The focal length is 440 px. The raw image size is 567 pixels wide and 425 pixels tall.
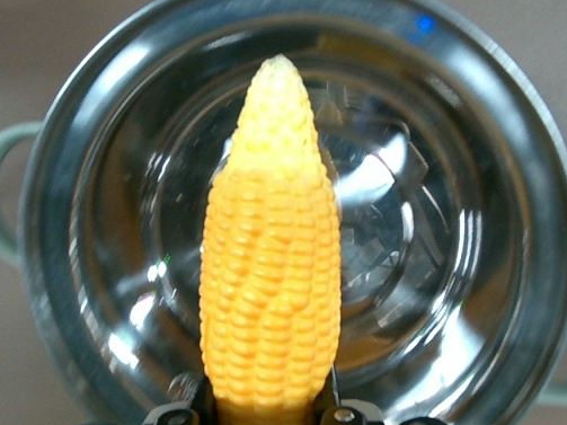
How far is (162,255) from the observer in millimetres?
271

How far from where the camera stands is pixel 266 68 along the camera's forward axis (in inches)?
5.31

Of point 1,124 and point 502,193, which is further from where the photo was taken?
point 1,124

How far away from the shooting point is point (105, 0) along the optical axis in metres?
0.312

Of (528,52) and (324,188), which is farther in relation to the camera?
(528,52)

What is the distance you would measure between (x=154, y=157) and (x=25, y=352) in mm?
225

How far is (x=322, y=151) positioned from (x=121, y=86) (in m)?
0.119

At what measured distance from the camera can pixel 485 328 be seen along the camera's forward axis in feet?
0.741

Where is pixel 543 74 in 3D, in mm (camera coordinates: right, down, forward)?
(167, -88, 273)

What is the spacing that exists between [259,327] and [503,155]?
14.3cm

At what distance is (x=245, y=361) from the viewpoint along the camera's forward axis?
0.128 meters

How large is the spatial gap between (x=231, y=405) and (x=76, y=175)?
0.467 feet

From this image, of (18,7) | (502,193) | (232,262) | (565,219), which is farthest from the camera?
(18,7)

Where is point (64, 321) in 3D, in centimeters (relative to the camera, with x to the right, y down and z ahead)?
(-11.1, 5.6, 22.4)

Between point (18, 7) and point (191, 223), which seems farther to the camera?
point (18, 7)

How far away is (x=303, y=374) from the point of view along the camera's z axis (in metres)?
0.128

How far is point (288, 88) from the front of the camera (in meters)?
0.130

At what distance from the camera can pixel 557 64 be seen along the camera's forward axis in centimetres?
27.1

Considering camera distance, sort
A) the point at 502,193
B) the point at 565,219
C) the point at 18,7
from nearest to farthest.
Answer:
the point at 565,219 → the point at 502,193 → the point at 18,7

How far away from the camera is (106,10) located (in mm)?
313

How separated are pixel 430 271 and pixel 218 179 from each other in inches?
7.00

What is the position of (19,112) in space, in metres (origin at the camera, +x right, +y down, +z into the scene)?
(-0.196, -0.075, 0.332)

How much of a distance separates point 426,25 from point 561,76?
0.148m
